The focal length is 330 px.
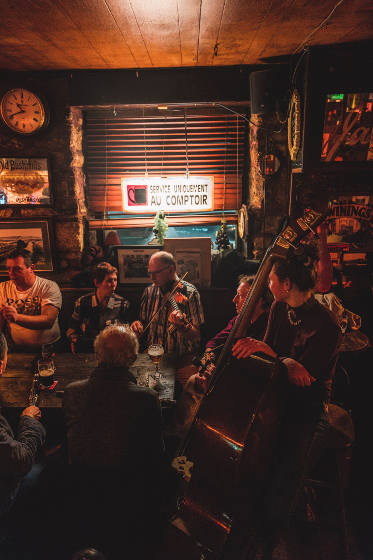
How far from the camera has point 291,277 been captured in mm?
2297

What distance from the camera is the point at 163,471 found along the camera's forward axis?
8.59ft

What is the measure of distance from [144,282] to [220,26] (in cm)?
288

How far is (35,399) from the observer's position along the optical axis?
2510 millimetres

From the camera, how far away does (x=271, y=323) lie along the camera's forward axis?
8.05 feet

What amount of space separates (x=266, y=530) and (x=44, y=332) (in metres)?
2.80

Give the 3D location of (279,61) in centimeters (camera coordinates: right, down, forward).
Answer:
(108, -251, 381)

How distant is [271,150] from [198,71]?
131 centimetres

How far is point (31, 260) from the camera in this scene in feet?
13.5

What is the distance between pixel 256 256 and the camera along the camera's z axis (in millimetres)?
4469

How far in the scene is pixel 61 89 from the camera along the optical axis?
4086 mm

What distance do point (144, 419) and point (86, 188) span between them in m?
3.72

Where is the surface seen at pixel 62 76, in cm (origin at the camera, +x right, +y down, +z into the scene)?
(-152, -249, 403)

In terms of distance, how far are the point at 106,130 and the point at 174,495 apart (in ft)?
14.6

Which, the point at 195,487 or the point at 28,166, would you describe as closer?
the point at 195,487

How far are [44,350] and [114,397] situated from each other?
127cm

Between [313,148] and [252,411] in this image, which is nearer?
[252,411]

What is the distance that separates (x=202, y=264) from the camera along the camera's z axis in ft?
14.3

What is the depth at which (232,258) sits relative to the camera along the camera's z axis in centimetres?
434

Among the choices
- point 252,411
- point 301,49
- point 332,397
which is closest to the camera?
point 252,411

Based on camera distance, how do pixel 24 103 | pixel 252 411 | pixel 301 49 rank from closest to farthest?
1. pixel 252 411
2. pixel 301 49
3. pixel 24 103

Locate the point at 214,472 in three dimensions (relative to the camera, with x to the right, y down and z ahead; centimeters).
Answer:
(15, 104, 179)

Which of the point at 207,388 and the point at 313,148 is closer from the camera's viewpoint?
the point at 207,388
